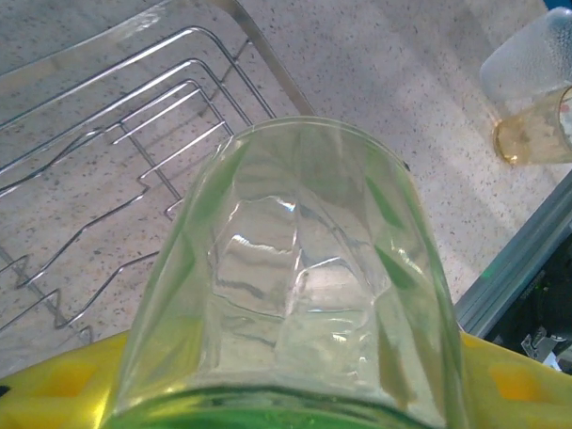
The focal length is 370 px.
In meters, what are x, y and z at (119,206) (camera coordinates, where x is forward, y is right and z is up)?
(0.277, -0.127, 0.006)

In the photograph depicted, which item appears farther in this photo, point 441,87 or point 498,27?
point 498,27

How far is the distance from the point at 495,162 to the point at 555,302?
163 millimetres

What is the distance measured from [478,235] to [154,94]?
35.1 cm

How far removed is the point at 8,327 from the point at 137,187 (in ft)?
0.424

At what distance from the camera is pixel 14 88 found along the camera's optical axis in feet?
0.851

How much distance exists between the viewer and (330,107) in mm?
345

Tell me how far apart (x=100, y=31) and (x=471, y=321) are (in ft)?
1.429

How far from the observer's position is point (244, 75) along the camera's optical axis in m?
0.317

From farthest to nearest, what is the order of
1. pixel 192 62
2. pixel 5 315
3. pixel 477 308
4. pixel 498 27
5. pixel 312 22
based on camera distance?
pixel 498 27 > pixel 477 308 > pixel 312 22 > pixel 192 62 > pixel 5 315

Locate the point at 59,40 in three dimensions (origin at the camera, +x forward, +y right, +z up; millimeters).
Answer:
(271, -169, 130)

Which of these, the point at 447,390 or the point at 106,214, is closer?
the point at 447,390

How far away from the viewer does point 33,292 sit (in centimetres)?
25.5

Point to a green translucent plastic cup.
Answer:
(294, 292)

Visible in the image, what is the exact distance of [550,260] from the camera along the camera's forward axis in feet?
1.414

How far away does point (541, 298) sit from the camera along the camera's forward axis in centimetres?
40.5

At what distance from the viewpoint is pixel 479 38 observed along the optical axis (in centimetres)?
41.5

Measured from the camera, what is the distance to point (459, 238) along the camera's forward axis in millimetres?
386
